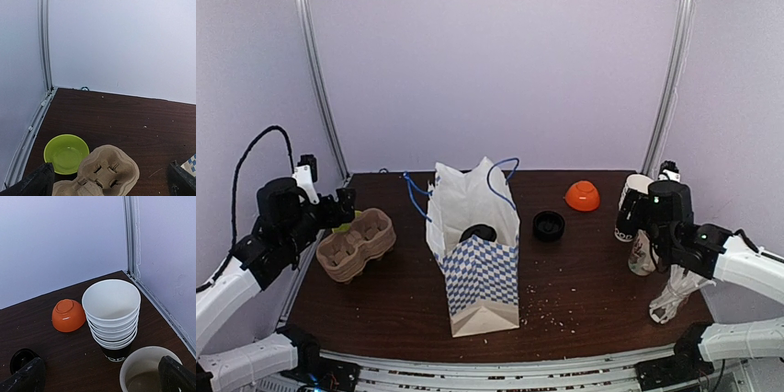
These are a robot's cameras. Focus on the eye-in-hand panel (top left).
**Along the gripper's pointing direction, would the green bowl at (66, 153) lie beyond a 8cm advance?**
Yes.

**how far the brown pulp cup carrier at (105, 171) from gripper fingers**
About 20cm straight-line.

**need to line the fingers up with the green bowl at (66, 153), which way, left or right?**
Easy: left.

